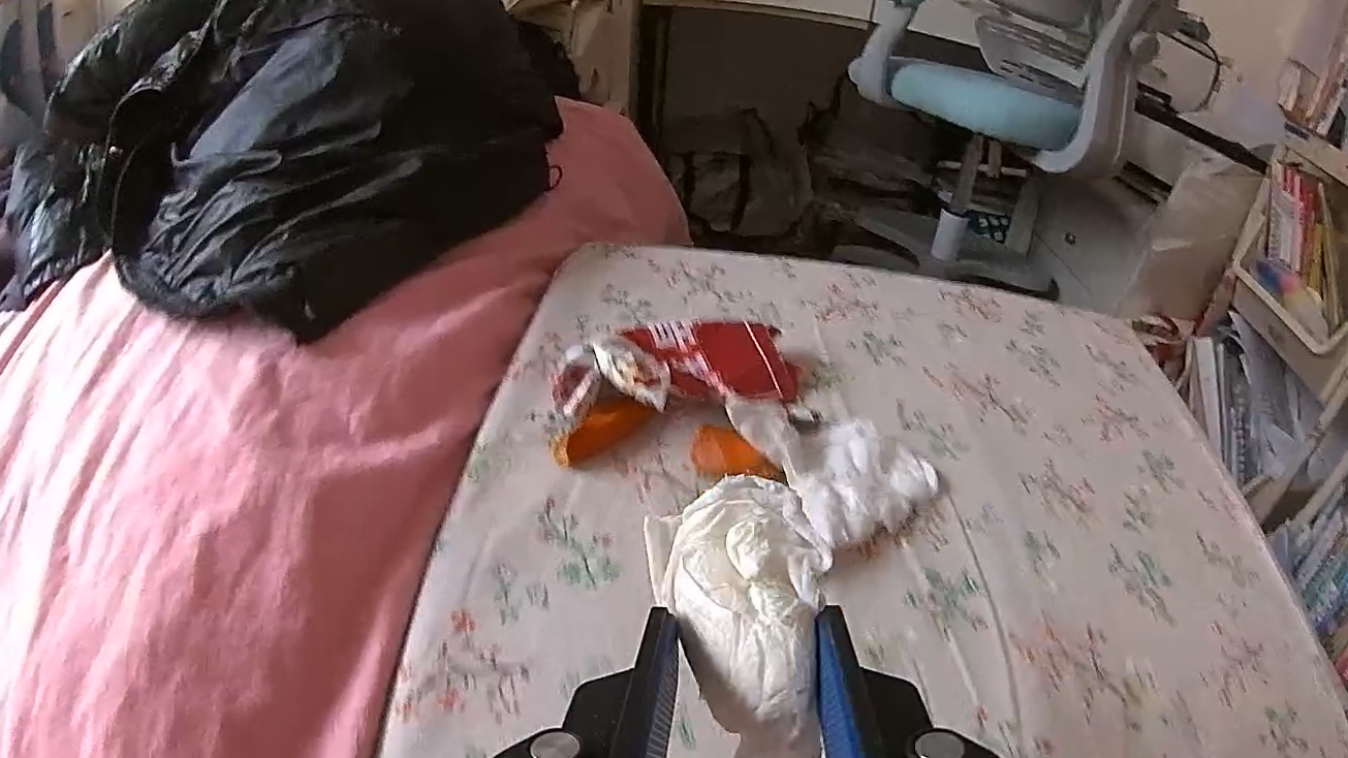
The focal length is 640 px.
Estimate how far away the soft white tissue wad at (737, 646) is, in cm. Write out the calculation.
Actual span ≈ 2.7 cm
Edge pixels: (692, 668), (820, 607)
Apparent span = √((820 − 692)² + (668 − 607)²) = 142 px
Depth = focal length × actual span / apparent span = 640 × 2.7 / 142 = 12.2 cm
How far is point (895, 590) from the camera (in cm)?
28.4
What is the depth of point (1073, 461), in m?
0.364
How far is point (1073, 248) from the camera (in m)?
1.086
